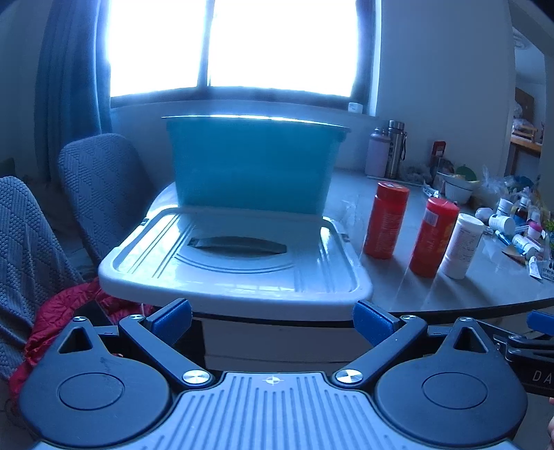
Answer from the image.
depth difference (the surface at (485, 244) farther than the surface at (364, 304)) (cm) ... 33.2
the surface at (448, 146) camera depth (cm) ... 92.7
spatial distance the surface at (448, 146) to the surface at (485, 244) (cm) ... 70.3
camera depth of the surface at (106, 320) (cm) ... 51.6
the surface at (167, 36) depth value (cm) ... 86.5
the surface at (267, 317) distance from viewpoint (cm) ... 24.0
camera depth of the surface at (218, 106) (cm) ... 91.9
